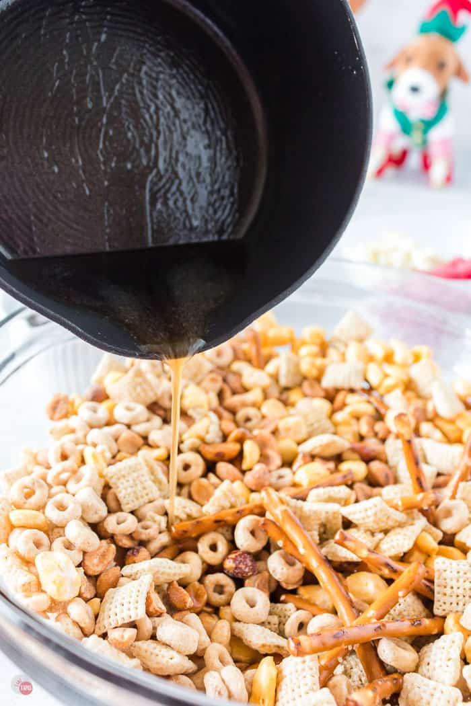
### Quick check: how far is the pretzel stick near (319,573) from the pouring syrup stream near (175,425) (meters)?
About 0.080 m, straight-line.

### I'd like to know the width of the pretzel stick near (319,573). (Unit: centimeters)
Close to 0.7 cm.

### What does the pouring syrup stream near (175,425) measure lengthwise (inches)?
About 2.5 in, I think.

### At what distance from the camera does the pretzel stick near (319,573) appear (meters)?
Estimated at 0.497 m.

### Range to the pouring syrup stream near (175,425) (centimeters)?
The depth is 52.3 cm.

